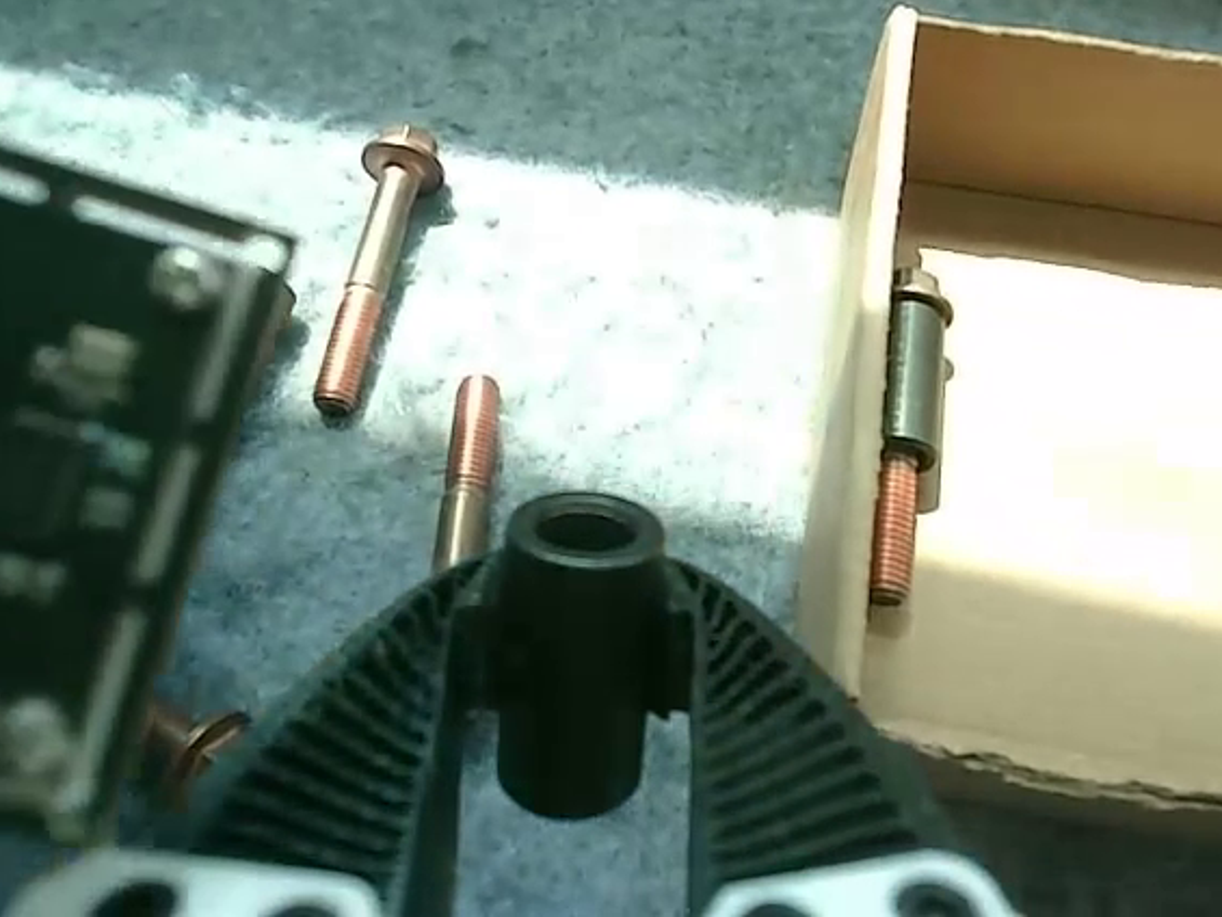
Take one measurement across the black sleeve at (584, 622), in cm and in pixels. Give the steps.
Physical size ≈ 3.9 cm
Edges: (582, 493), (589, 816)
Size in the image = √((589 - 582)² + (816 - 493)²) = 323 px
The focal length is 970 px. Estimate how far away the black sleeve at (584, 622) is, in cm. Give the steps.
Distance from the camera = focal length · physical size / size in the image = 970 · 3.9 / 323 = 11.7 cm
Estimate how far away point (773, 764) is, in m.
0.09
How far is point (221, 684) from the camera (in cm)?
18.5
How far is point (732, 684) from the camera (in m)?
0.10
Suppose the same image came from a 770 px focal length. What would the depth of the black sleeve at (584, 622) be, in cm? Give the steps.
Distance from the camera = focal length · physical size / size in the image = 770 · 3.9 / 323 = 9.3 cm
